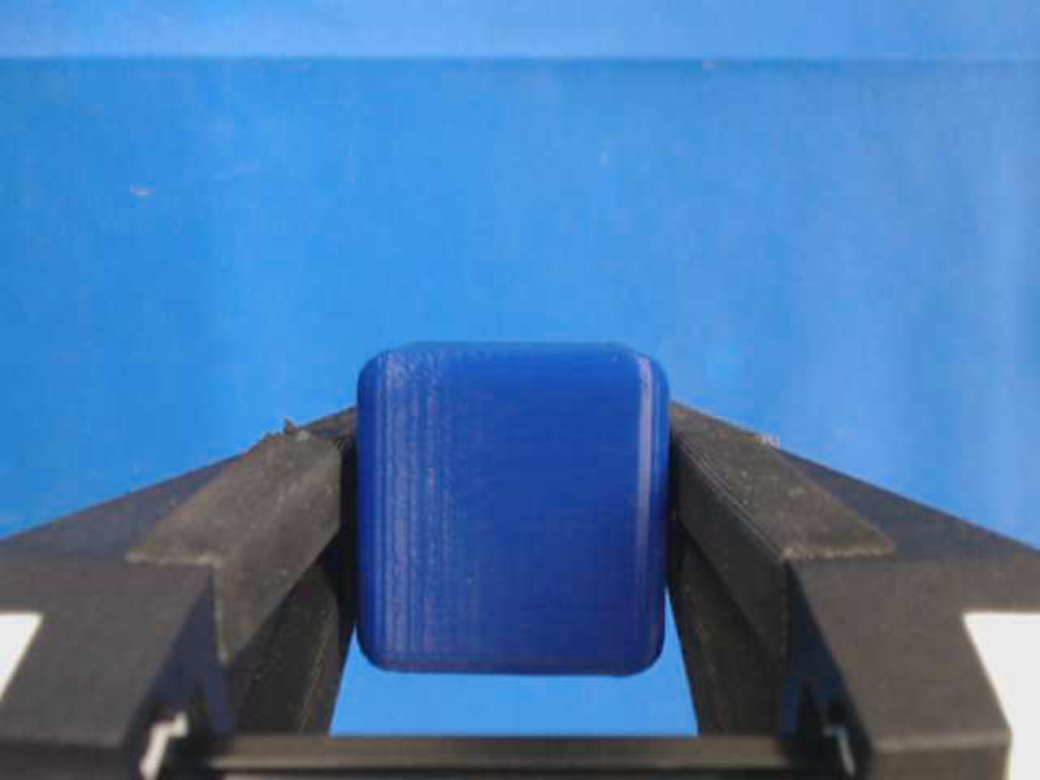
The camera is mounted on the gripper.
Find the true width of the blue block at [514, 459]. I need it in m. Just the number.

0.037

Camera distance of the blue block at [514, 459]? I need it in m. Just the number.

0.123

